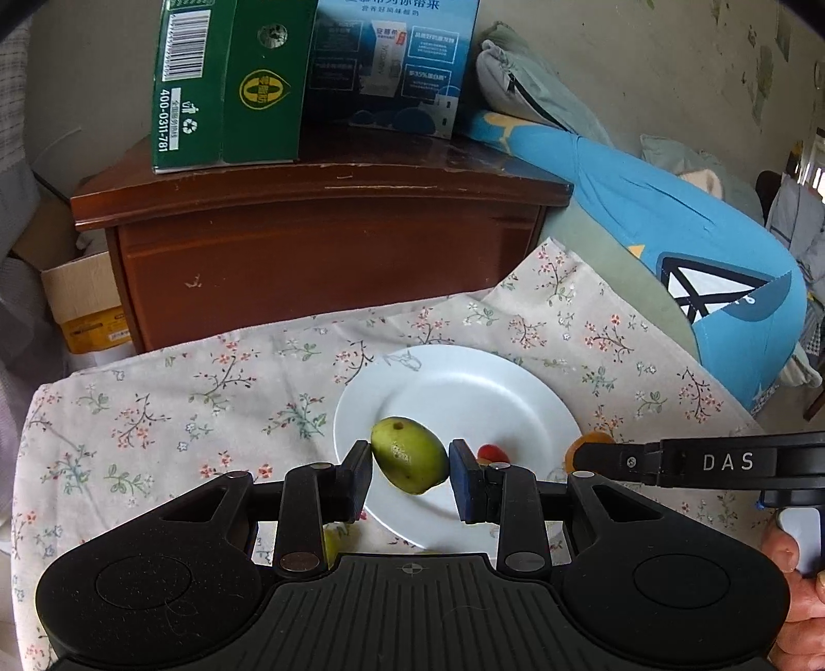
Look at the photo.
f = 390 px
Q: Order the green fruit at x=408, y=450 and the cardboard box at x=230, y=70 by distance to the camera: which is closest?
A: the green fruit
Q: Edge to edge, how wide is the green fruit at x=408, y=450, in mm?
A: 24 mm
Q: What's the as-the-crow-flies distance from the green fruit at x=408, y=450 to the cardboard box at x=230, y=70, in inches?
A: 10.4 in
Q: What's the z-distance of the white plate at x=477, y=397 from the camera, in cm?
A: 33.8 cm
